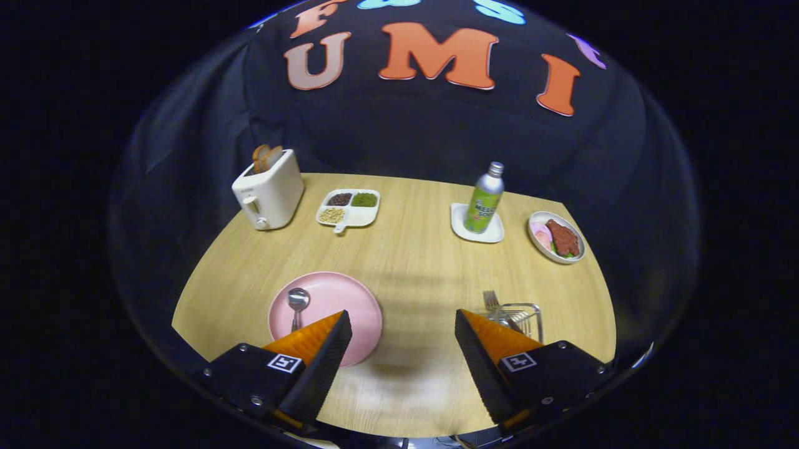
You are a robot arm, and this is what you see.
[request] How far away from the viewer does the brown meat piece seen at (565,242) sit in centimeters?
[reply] About 41.7cm.
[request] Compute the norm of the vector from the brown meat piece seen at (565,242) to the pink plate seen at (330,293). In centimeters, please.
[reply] About 57.4cm.
